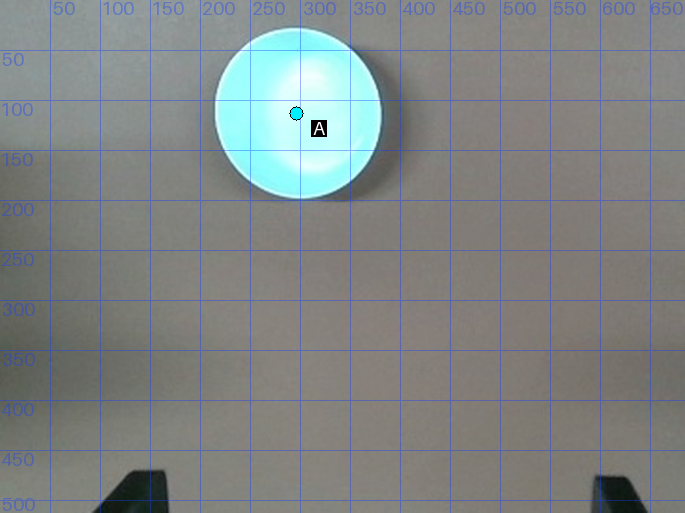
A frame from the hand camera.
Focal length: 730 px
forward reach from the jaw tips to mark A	399 millimetres
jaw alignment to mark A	left 90 millimetres, up 101 millimetres
